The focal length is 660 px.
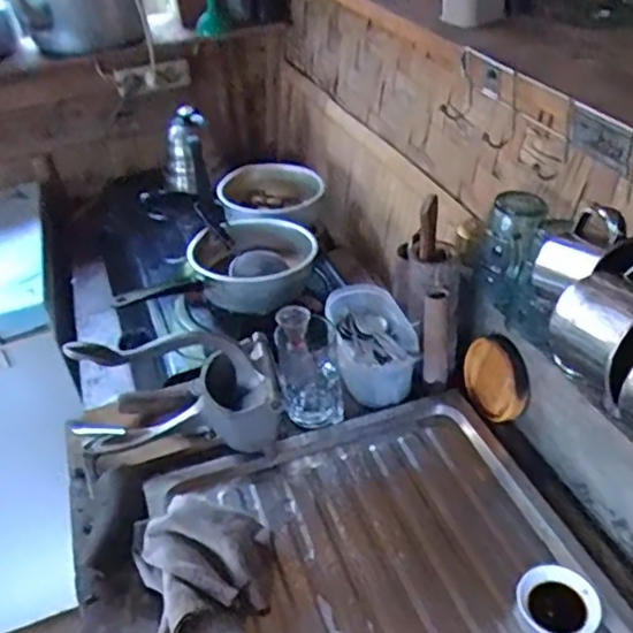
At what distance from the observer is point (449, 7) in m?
0.616

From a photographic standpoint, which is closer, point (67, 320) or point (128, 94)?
point (67, 320)

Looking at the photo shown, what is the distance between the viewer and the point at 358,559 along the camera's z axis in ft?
2.213

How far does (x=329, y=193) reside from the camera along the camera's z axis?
1393mm

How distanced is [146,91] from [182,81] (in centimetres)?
9.4

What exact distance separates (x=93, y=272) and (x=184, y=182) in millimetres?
268

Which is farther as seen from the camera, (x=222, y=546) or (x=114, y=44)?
(x=114, y=44)

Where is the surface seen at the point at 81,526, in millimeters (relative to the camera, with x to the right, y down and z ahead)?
(-257, 229, 723)

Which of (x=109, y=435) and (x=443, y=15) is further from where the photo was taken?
(x=109, y=435)

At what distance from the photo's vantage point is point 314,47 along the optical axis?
136.9 centimetres

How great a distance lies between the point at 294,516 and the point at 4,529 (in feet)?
3.927

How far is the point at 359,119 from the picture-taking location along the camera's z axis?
1.218 meters

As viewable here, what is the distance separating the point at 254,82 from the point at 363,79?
20.15 inches

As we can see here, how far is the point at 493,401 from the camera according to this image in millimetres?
797

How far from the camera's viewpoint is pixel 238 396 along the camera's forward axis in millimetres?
763

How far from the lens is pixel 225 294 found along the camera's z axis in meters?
0.974

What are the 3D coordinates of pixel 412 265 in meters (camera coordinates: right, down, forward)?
(0.117, -0.062, 0.807)

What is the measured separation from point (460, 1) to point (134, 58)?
1032 mm

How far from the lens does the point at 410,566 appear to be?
0.667 m

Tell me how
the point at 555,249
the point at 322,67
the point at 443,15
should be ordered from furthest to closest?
1. the point at 322,67
2. the point at 443,15
3. the point at 555,249

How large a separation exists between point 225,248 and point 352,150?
34.6 centimetres

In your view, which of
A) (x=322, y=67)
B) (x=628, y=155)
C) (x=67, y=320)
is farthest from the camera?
(x=322, y=67)

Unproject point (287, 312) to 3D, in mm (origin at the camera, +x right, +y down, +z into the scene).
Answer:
(-37, -5, 838)
